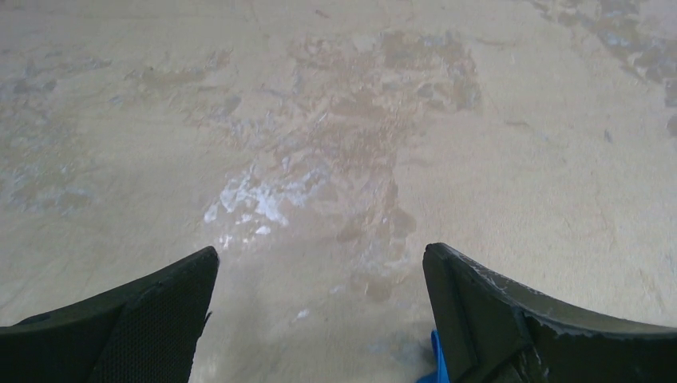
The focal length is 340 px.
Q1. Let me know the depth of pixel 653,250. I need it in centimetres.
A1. 21.6 centimetres

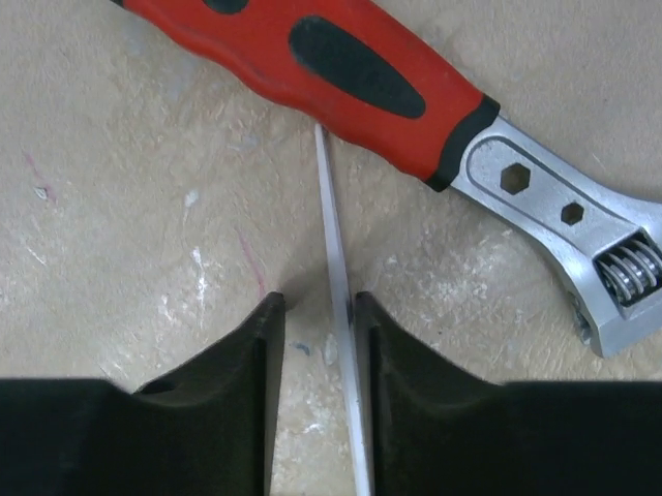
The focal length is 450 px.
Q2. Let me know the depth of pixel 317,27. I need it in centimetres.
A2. 11.7 centimetres

